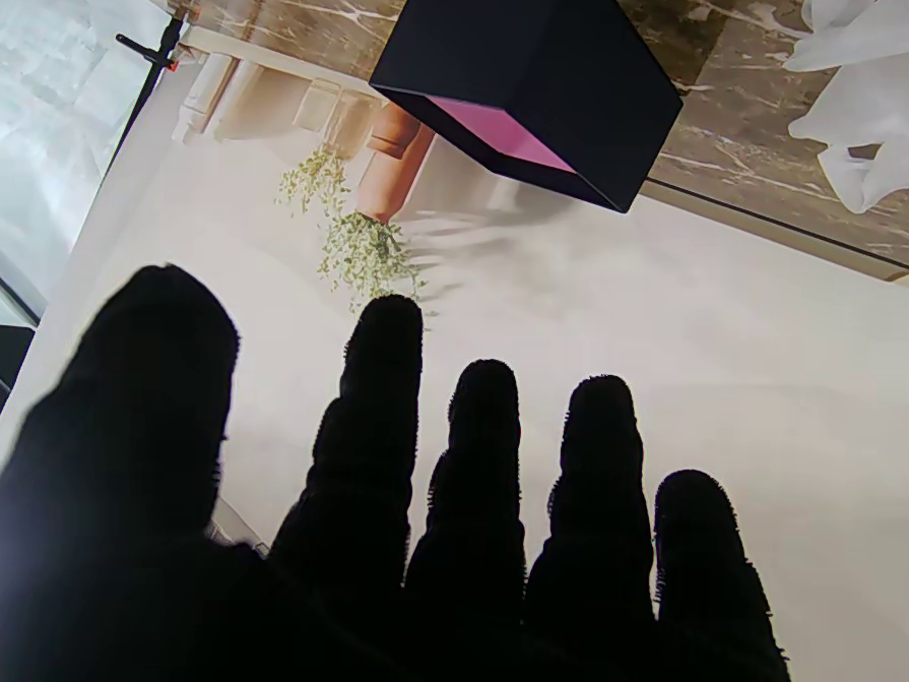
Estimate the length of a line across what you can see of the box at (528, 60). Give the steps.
Real span ≈ 17.5 cm
Edge pixels: (407, 0), (670, 131)
Span in pixels = sqrt((670 - 407)^2 + (131 - 0)^2) = 294 px
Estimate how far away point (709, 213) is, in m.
0.545
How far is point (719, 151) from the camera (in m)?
0.384
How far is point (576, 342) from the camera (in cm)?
61.5
